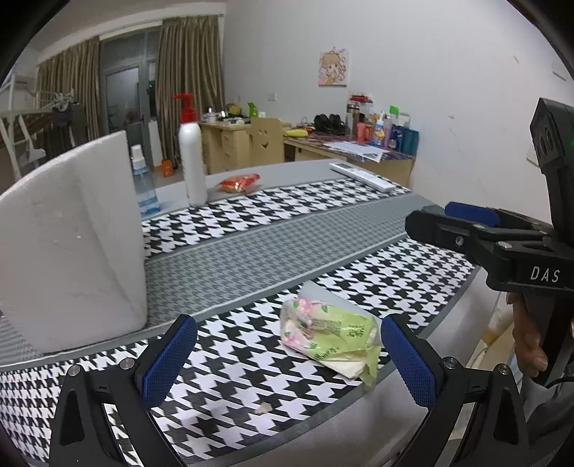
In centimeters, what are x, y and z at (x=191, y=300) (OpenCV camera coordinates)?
(-9.5, 6.5, 19.8)

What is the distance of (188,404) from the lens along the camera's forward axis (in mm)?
113

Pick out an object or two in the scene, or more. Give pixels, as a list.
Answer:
- white foam box (66, 241)

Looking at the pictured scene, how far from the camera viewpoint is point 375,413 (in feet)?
0.364

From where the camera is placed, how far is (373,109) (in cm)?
115.4

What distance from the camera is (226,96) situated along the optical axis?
9.925 ft

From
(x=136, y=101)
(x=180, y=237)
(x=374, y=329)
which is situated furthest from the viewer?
(x=136, y=101)

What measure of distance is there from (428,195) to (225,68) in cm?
353.7

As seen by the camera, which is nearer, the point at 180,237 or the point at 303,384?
the point at 303,384

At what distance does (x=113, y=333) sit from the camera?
0.467ft

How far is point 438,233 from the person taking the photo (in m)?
0.103

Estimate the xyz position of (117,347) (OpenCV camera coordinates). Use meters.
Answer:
(-0.157, 0.100, 0.140)

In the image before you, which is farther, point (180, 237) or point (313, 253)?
point (180, 237)

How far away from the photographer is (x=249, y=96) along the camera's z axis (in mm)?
2428

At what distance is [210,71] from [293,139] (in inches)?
122.28

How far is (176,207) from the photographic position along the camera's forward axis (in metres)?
0.368

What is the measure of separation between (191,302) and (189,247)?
97 millimetres

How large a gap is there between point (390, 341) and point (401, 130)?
123.7 centimetres
